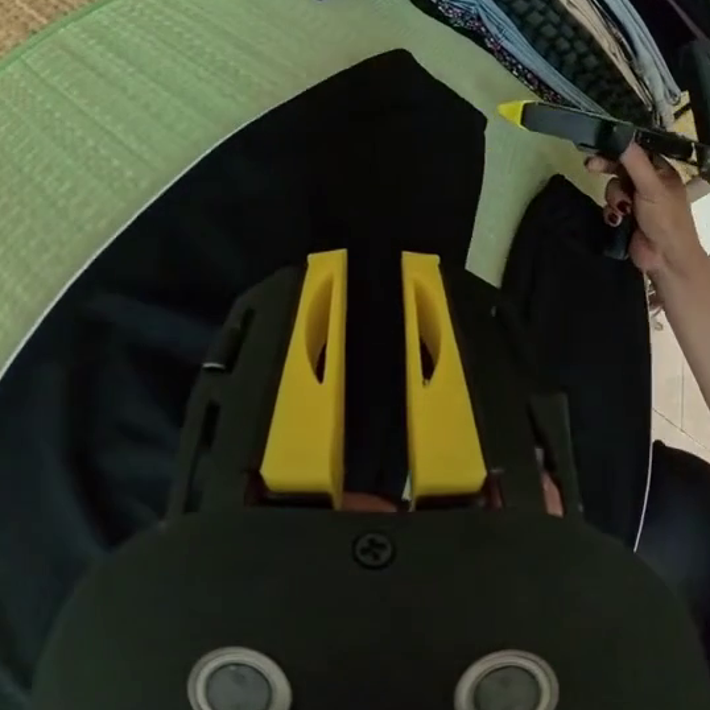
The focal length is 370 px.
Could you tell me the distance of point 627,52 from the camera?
36.9 centimetres

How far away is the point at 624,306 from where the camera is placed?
15.43 inches

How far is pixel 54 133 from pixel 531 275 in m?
0.490

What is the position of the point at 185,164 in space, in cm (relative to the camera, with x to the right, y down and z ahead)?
(-14.9, -15.5, 27.1)

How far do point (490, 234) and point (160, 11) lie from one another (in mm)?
481

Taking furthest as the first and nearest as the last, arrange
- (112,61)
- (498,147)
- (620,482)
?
1. (498,147)
2. (620,482)
3. (112,61)

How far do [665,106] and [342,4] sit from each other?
63.4cm

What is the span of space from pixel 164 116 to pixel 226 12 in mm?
199

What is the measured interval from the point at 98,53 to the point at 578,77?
0.707m

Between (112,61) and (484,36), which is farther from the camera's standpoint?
(484,36)

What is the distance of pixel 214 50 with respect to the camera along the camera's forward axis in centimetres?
29.4

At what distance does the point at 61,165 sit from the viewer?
22.6 centimetres

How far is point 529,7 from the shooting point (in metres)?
0.357

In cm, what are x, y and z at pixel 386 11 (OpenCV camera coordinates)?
(4.2, -52.9, 41.1)

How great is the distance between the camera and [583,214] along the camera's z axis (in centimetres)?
40.5

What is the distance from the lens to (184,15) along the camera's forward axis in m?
0.284

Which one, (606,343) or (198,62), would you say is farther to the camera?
(606,343)

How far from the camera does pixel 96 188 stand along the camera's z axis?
239mm

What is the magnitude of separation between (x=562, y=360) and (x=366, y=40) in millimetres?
477

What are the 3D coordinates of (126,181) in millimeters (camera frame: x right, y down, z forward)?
(-192, -131, 249)

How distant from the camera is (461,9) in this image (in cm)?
42.3

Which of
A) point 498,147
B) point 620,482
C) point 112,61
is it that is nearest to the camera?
point 112,61
